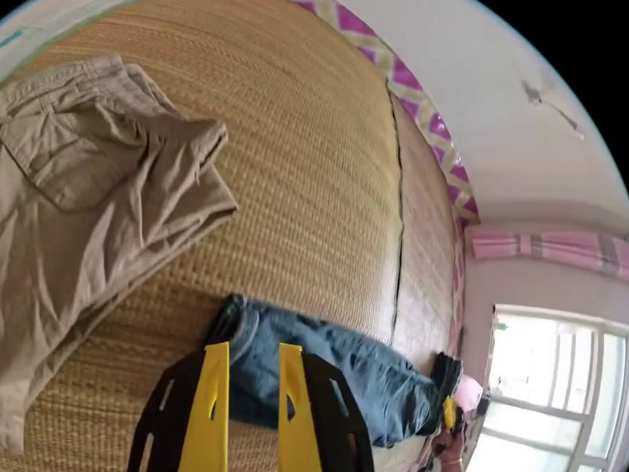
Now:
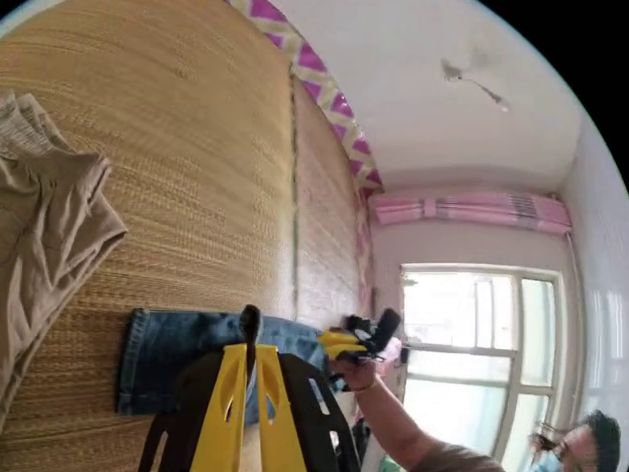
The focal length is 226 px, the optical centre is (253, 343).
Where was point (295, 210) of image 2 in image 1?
[402, 227]
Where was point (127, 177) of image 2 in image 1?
[240, 157]
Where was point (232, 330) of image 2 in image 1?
[329, 340]
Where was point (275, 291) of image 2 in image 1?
[377, 310]
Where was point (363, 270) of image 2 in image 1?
[456, 305]
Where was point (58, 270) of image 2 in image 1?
[154, 229]
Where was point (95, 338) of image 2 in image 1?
[179, 316]
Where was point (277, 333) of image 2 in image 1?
[372, 356]
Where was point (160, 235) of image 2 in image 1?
[269, 222]
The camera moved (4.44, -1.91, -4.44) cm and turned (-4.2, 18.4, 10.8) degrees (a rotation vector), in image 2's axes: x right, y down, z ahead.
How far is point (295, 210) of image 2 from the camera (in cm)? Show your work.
Same point in image 1: (402, 227)
Lens distortion: too large to triangulate
Estimated depth ≈ 68.9 cm
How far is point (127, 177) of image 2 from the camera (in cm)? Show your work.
Same point in image 1: (240, 157)
Lens distortion: too large to triangulate
Estimated depth ≈ 26.5 cm
